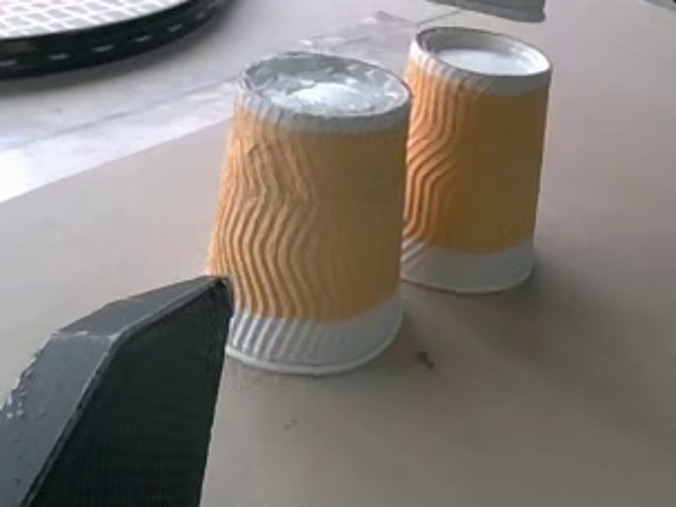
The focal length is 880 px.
Can you tell if pixel 441,1 is closer to the camera than pixel 38,472?
No
closest to cam between pixel 125,10 and pixel 528,410?
Pixel 528,410
How far is pixel 125,10 away from pixel 38,472? Answer in centimetres. A rough figure will do.
Approx. 49 cm
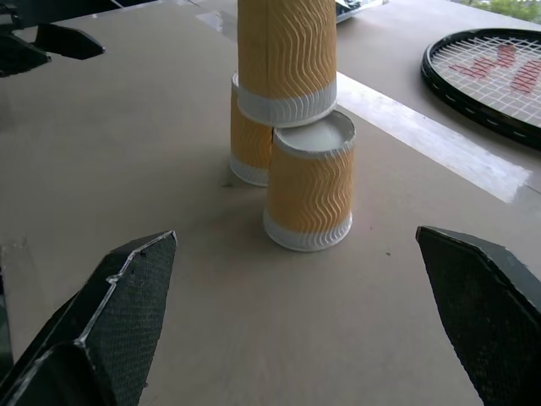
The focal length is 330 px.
Can you tell if pixel 462,31 is closer to the camera than pixel 142,377?
No
closest to cam between pixel 418,372 and pixel 332,203?
Pixel 418,372
How far is pixel 462,31 away from pixel 74,156? Answer in centimetres. A rough figure will do.
Approx. 52 cm
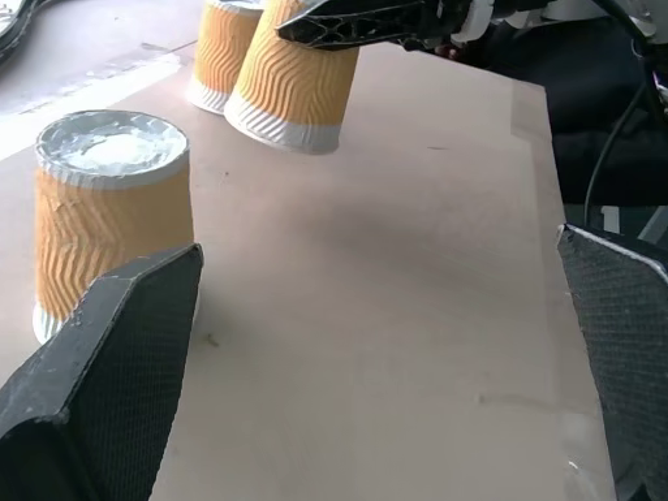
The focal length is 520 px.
Can you tell if pixel 496,436 is closer to the camera than pixel 156,202?
No
closest to cam between pixel 574,236 and pixel 382,461?
Pixel 574,236
How far is pixel 284,68 away from pixel 156,202? Answer in centimetres. A rough figure will do.
Approx. 15 cm
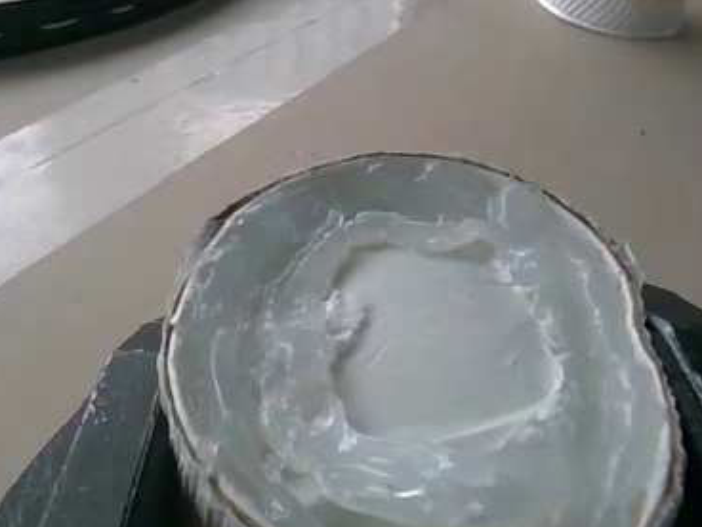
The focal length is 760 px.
How far is pixel 441,321 away from pixel 397,37? Answer in centimetres. A rough figure will do.
Approx. 27 cm
